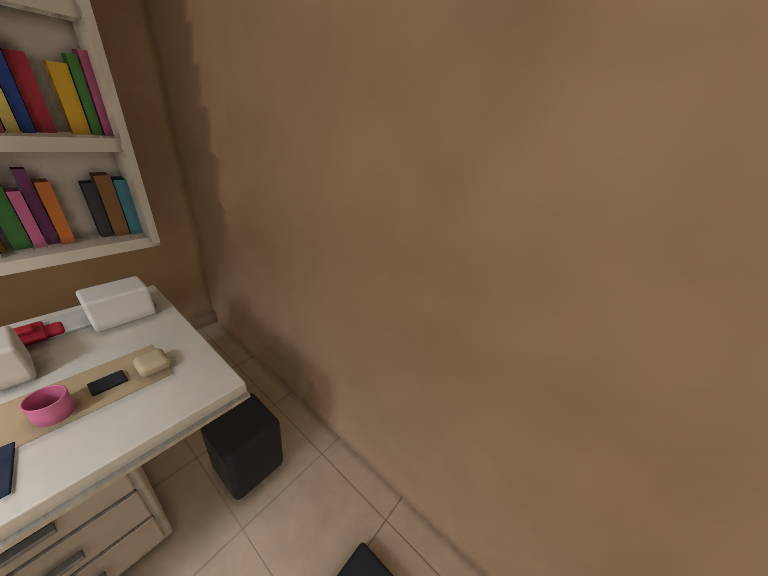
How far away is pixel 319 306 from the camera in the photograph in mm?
1348

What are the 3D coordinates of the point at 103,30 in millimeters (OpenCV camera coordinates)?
(-1316, -1208, 1355)

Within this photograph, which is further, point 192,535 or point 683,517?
point 192,535

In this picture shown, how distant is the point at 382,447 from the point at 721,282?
1344mm

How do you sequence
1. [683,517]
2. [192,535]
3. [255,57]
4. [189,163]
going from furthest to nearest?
[189,163] → [192,535] → [255,57] → [683,517]

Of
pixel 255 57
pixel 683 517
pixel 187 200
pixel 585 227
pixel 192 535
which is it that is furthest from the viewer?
pixel 187 200

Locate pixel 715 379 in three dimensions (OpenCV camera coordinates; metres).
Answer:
(0.637, 0.176, 0.556)

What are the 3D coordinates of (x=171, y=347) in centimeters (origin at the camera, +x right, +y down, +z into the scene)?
(-81.7, 22.9, 111.1)

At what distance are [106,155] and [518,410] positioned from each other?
1.94 meters

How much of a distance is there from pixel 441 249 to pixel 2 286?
2152 mm

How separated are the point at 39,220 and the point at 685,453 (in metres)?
2.23

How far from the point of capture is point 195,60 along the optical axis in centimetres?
131.4

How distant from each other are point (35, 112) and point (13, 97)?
0.209ft

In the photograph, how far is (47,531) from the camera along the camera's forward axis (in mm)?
793

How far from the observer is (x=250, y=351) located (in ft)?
7.02

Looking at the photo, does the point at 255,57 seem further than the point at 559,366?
Yes

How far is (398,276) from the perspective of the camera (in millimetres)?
978

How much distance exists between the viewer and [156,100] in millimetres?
1594

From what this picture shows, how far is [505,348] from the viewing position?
32.09 inches

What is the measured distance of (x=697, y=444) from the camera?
60.8cm

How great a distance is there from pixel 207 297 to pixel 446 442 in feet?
6.83

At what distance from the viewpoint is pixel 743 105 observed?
0.43 m

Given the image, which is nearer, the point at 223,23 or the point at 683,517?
the point at 683,517
